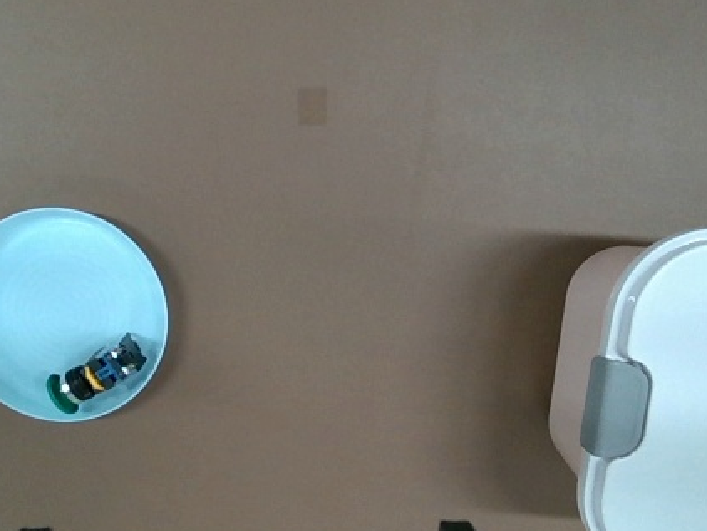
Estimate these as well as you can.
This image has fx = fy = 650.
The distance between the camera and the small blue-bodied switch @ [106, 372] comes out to 51.1 cm.
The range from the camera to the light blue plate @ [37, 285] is 53.1 cm.
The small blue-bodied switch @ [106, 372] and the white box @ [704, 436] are 43.6 cm apart.
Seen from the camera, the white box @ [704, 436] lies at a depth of 43.9 cm.
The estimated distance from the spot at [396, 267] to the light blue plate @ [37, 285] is 30.7 cm.
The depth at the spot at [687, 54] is 56.0 cm.
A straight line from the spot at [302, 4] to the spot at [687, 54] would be 31.6 cm long.
